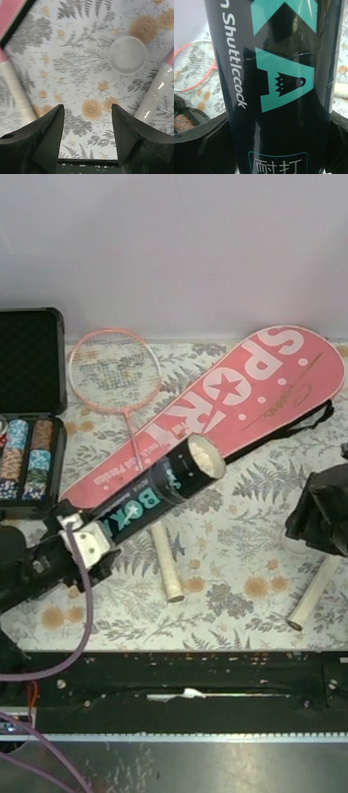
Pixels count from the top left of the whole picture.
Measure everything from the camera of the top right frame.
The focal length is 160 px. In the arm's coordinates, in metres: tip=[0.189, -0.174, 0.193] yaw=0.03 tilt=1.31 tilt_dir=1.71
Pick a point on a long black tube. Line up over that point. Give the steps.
Long black tube: pixel (275, 52)
Going straight down, the gripper lands at: (282, 107)
Offset right in the image ≈ 0.036 m, ignoring height (the point only appears left of the landing spot because of the viewpoint)
Offset up in the image ≈ -0.008 m, ignoring height (the point only appears above the landing spot because of the viewpoint)
Image right, in the arm's axes = (cos(yaw), sin(yaw)) = (cos(0.03), sin(0.03)) = (1.000, 0.030)
Image up, in the arm's axes = (-sin(yaw), cos(yaw)) = (-0.030, 1.000)
Move = offset right × image right + offset up × image up = 0.036 × (1.000, 0.030) + (-0.008) × (-0.030, 1.000) = (0.036, -0.007) m
Goal = tip + move = (0.189, -0.174) + (0.036, -0.007) = (0.225, -0.181) m
Length of the move = √(0.036² + (-0.007)²) = 0.037 m
Already lined up (within 0.02 m)? 0.037 ≥ 0.02, so no
